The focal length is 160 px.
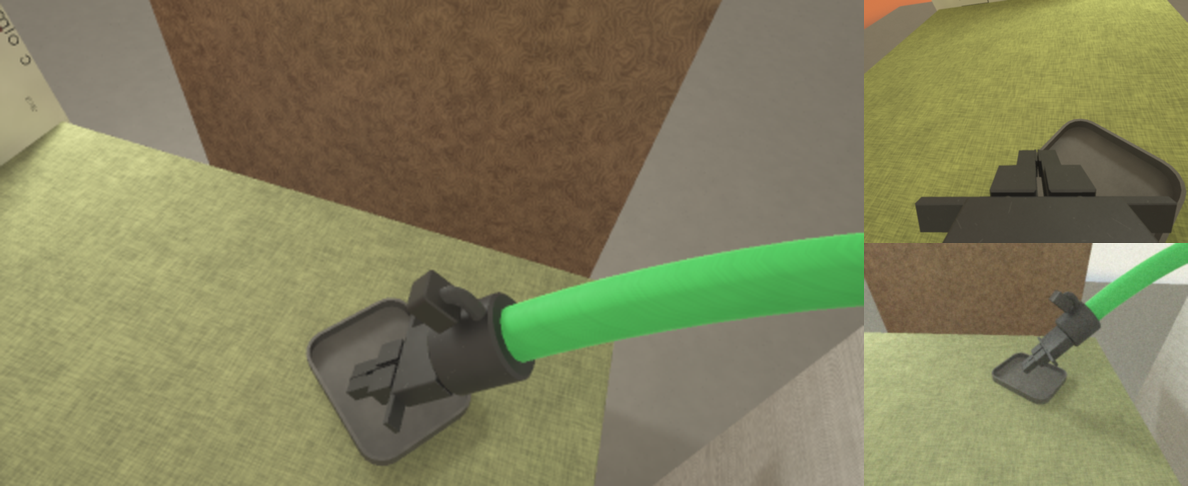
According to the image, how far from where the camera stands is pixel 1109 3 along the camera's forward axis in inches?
18.17

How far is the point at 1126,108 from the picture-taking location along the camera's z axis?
24.0 centimetres

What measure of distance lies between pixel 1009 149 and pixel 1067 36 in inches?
12.40

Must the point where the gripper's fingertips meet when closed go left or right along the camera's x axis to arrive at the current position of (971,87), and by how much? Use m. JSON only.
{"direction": "left", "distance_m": 0.121}

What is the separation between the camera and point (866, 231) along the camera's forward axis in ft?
0.635

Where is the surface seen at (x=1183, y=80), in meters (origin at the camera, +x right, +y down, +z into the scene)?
(0.246, -0.064, 0.254)

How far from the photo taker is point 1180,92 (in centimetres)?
24.1

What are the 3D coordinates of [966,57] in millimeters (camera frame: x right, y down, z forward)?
(-147, -160, 405)

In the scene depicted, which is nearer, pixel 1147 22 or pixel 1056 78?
pixel 1056 78

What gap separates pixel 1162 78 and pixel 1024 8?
0.473m

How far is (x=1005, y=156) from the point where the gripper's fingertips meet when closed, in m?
0.087

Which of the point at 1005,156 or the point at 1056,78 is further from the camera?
the point at 1056,78

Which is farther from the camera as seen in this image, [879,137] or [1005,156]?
[879,137]

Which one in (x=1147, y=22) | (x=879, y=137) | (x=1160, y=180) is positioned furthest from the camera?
(x=1147, y=22)

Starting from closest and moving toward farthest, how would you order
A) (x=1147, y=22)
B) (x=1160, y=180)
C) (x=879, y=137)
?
(x=1160, y=180) < (x=879, y=137) < (x=1147, y=22)

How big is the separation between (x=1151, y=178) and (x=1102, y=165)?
0.050m

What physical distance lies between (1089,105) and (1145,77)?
4.36 inches

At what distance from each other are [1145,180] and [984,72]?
332mm

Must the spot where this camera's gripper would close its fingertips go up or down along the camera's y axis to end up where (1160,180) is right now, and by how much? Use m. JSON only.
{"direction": "down", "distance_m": 0.031}

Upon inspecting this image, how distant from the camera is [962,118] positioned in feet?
0.922

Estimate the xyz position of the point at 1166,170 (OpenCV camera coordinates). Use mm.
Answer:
(149, 52, 171)

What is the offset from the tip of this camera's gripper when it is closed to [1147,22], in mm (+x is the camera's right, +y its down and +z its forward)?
(266, -256, 221)

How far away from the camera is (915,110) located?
31.4 cm

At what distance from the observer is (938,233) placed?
0.180m

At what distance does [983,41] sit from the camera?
443 millimetres

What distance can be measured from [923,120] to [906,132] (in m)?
0.033

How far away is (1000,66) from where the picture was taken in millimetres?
357
